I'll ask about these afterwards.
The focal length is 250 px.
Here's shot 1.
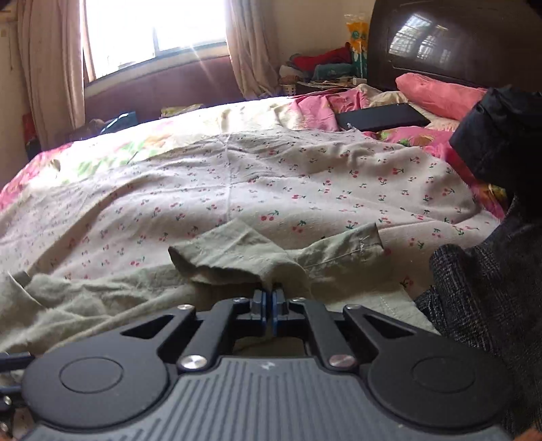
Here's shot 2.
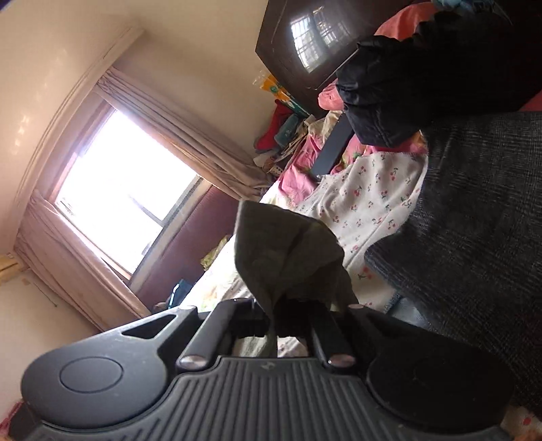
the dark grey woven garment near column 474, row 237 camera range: 0.134 meters.
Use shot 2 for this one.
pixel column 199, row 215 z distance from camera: 2.172 meters.
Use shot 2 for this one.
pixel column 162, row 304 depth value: 2.006 meters.
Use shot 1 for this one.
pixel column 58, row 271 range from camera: 0.251 meters.
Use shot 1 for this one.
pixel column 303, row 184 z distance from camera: 0.354 meters.
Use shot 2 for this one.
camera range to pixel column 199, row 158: 2.046 meters.
